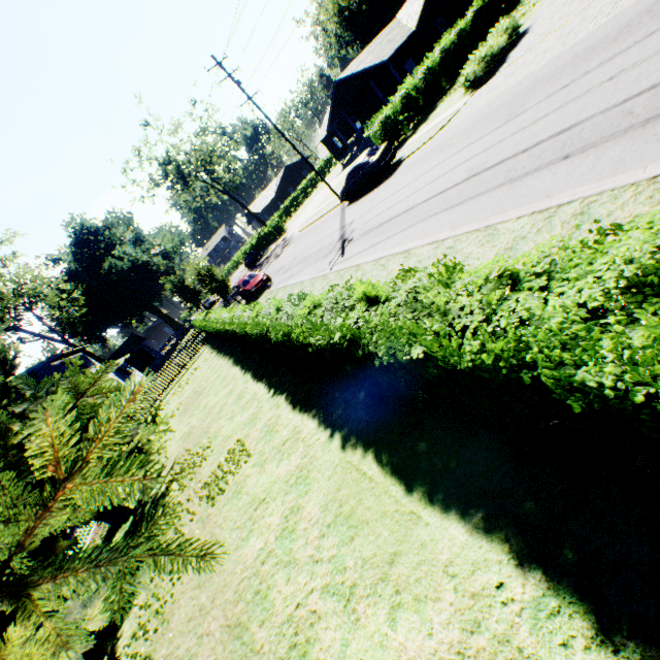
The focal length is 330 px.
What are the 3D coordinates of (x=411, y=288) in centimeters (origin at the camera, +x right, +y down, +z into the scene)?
(98, -50, 393)

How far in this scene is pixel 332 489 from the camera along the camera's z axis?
17.4 ft

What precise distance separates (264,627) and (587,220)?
292 inches

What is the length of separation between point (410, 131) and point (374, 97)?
16.8 m

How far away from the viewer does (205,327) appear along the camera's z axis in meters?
23.5

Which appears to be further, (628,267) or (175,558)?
(175,558)

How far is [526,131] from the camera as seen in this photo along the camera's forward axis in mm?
8859

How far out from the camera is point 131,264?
57812 millimetres

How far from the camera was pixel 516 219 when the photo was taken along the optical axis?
6.31 m

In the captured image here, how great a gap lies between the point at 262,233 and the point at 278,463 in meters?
46.5

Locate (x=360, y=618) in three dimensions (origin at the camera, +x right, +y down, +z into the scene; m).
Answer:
(0.33, 3.17, 3.63)

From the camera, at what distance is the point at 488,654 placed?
106 inches

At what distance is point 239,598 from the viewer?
5.21 meters

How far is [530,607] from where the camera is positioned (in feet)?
8.80

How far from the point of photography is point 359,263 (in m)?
11.7

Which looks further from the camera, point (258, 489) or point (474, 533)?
point (258, 489)

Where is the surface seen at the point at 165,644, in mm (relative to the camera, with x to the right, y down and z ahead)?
(-2901, 5538, 5820)

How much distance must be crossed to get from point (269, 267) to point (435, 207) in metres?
23.7

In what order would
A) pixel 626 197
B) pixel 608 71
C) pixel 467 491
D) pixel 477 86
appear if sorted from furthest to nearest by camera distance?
pixel 477 86, pixel 608 71, pixel 626 197, pixel 467 491

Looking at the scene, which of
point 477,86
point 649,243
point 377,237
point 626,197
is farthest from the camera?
point 477,86

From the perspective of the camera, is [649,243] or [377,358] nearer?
[649,243]

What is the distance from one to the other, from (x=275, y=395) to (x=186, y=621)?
5.07 m

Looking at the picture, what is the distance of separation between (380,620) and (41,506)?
3339 mm
